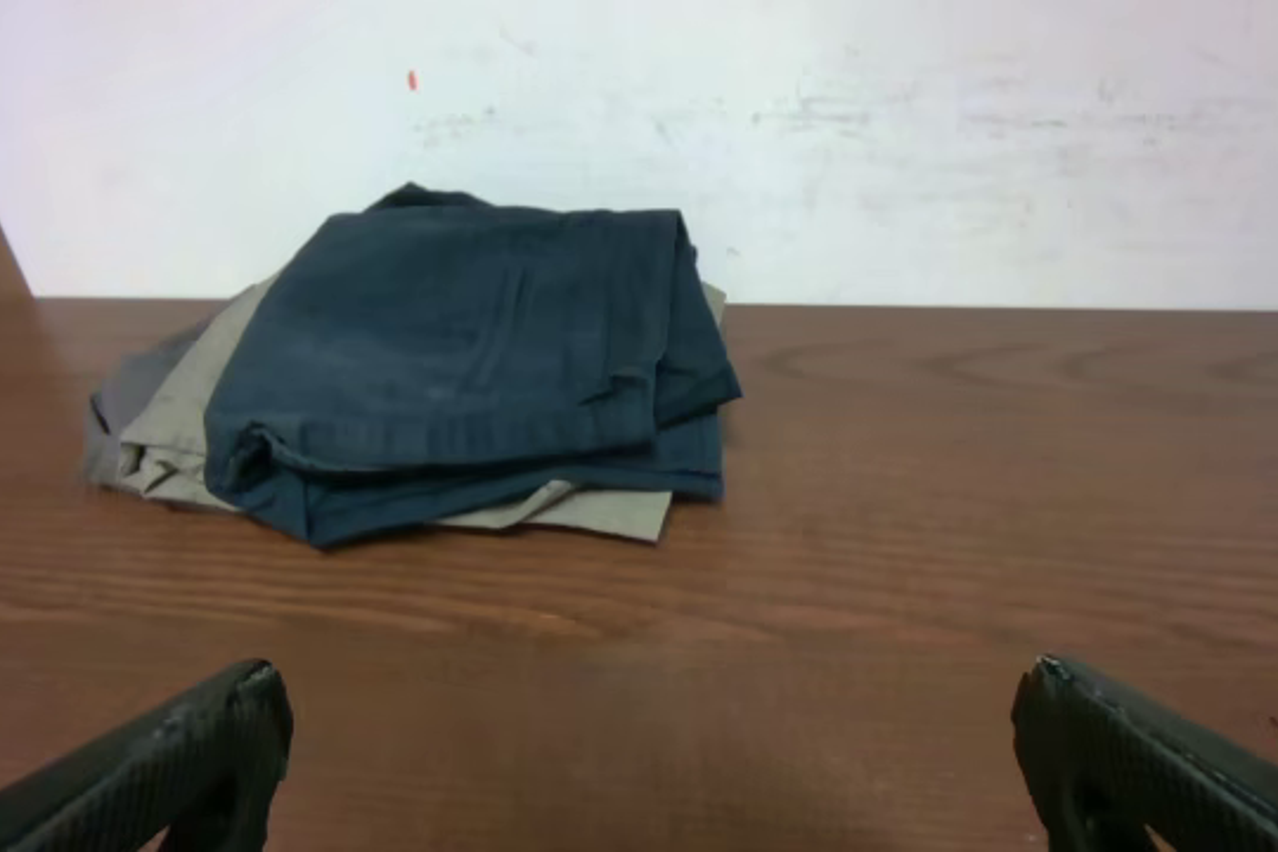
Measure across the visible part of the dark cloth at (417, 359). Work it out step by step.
Real size ≈ 25.6 cm
Endpoints: (221, 384), (714, 323)
Apparent size = √((714 − 221)² + (384 − 323)²) = 497 px
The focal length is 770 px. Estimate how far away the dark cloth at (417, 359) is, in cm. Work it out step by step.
Distance = focal length × real size / apparent size = 770 × 25.6 / 497 = 39.7 cm
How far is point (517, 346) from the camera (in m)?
0.42
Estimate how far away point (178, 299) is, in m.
0.64
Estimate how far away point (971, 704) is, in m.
0.29
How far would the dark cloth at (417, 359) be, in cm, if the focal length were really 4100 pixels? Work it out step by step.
Distance = focal length × real size / apparent size = 4100 × 25.6 / 497 = 211.2 cm
